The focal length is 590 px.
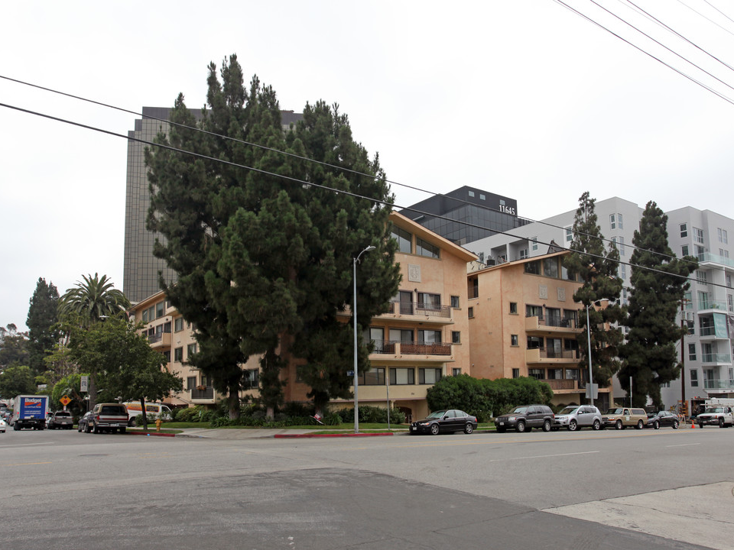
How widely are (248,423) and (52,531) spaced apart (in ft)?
87.2

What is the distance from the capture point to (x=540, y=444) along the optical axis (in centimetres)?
2164

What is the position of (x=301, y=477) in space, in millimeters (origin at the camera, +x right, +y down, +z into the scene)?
(-1403, 4335, 12601)

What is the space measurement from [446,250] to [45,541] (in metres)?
40.3

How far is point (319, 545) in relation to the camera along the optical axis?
7.27 m

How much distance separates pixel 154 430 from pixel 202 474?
25.2m

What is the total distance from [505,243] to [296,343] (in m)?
43.0

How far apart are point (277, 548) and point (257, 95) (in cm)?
3548

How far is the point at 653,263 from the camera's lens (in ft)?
172

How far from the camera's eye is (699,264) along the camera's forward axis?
215ft

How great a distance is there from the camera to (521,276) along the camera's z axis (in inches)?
1981

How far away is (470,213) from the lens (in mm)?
76715

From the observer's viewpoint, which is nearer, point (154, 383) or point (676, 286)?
point (154, 383)

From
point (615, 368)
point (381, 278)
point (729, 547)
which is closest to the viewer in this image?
point (729, 547)

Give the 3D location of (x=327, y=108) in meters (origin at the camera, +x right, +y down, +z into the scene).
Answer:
(-2.39, -10.10, 35.67)

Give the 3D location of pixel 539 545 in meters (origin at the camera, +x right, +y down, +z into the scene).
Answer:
(2.18, 3.42, 7.44)

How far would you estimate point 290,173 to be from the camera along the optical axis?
31442 millimetres

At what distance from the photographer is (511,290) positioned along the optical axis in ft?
162

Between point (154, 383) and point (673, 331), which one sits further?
point (673, 331)

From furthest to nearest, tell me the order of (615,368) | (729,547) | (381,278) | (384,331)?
(615,368), (384,331), (381,278), (729,547)

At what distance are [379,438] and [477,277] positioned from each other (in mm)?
27421

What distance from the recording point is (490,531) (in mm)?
8153

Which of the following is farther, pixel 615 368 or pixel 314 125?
pixel 615 368
